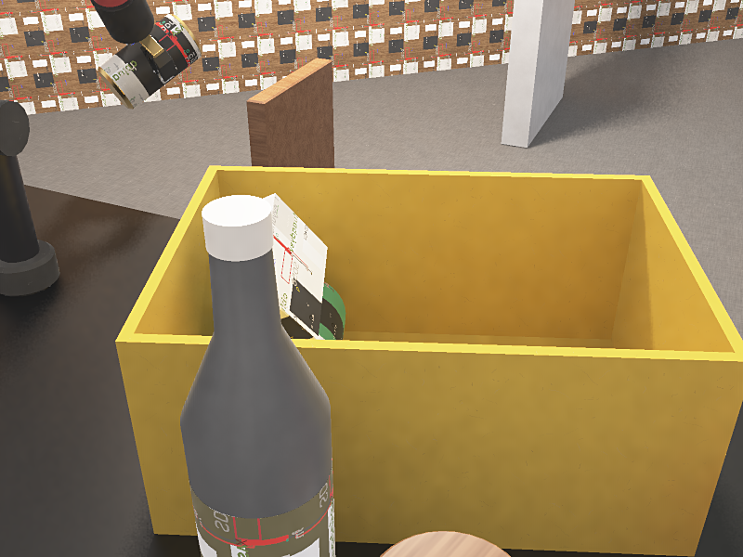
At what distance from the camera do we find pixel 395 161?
2665 millimetres

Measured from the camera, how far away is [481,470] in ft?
1.760

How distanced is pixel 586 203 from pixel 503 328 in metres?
0.146

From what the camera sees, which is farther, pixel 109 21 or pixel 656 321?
pixel 109 21

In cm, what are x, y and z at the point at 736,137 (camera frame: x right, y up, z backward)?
(126.6, 48.7, -283.7)

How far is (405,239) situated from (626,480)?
29.5 centimetres

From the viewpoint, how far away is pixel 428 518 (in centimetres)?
56.3

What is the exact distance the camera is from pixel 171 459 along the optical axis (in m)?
0.546

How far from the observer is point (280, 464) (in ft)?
1.278

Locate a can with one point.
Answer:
(136,69)

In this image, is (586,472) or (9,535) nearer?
(586,472)

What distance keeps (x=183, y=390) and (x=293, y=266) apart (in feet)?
0.453

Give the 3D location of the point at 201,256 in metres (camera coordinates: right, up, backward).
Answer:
(-0.138, 0.018, -0.662)

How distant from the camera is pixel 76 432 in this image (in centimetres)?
67.5

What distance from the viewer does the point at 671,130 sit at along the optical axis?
9.498 feet

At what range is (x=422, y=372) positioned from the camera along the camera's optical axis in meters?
0.496

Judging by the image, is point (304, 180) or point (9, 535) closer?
point (9, 535)

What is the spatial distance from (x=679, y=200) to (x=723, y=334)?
2.052 metres
